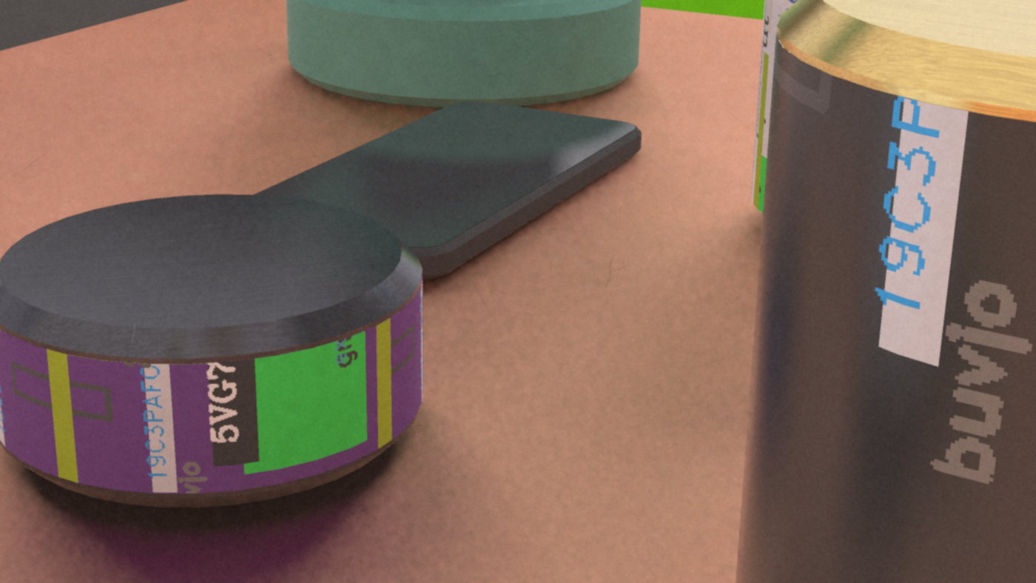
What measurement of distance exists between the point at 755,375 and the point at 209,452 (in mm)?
127

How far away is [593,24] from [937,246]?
0.42m

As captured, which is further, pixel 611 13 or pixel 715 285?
pixel 611 13

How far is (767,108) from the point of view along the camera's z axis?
0.43m

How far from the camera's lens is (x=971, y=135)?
153mm

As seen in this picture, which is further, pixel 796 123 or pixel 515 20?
pixel 515 20

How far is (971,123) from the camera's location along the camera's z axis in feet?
0.50

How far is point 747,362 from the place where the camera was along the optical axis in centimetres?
36.2

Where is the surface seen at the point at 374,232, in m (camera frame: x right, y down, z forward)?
(-0.029, -0.012, 0.333)

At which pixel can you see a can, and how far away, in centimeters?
[207, 348], 28.3 centimeters

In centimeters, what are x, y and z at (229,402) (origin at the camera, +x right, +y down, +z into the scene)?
(-5.0, 1.9, 28.6)

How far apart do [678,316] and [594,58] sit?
20.8cm

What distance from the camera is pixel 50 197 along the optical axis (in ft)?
1.52

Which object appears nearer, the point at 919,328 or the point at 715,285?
the point at 919,328

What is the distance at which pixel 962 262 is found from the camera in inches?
6.20

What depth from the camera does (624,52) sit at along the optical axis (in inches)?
23.27

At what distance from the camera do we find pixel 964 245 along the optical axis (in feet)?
0.52

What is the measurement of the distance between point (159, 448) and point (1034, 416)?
0.17m
